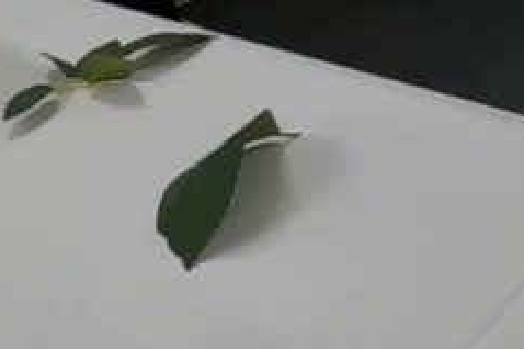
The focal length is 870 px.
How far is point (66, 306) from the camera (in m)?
0.466
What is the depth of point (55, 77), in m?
0.661
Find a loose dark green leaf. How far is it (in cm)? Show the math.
Pixel: (204, 189)
Opposite edges: (167, 246), (268, 111)
Apparent size = sqrt((268 - 167)**2 + (246 - 111)**2) = 169 px
Real size ~ 9.3 cm
Depth = focal length * real size / apparent size = 870 * 9.3 / 169 = 47.9 cm
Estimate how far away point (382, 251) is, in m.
0.421
